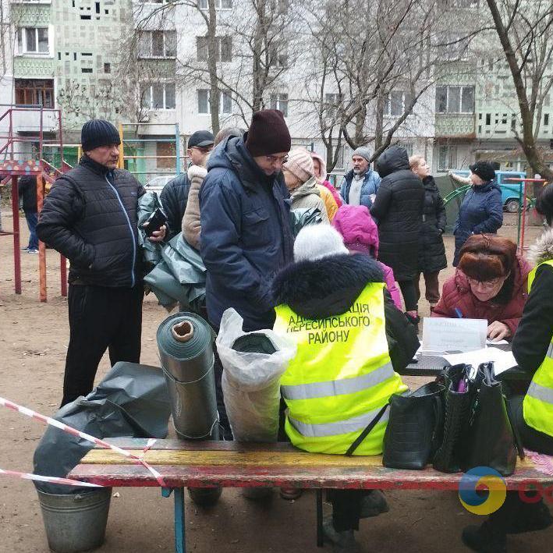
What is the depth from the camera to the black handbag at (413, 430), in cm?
296.5
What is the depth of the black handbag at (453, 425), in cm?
291.6
